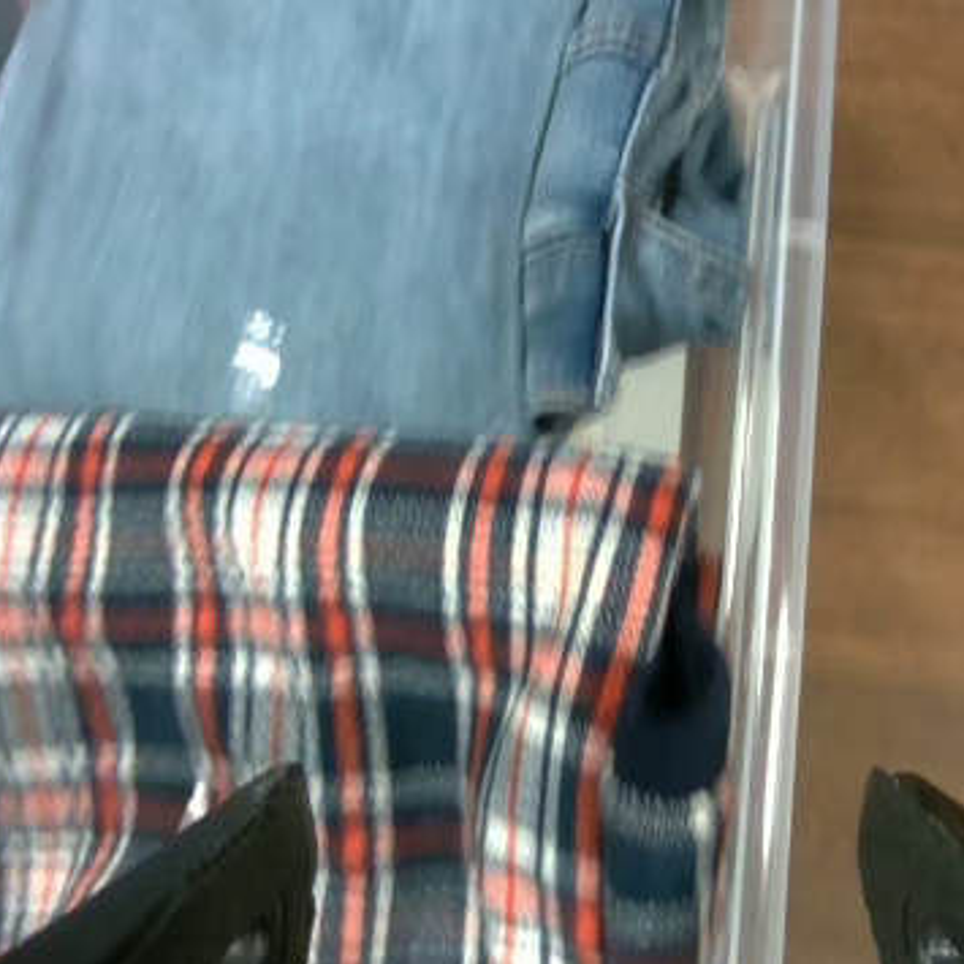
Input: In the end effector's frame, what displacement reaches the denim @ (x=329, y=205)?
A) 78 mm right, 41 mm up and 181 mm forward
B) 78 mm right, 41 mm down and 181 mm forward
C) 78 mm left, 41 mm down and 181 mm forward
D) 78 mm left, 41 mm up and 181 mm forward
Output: D) 78 mm left, 41 mm up and 181 mm forward
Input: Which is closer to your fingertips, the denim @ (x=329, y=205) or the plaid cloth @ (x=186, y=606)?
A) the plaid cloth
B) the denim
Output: A) the plaid cloth
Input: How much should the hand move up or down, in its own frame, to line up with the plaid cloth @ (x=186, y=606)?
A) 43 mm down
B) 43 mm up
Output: A) 43 mm down
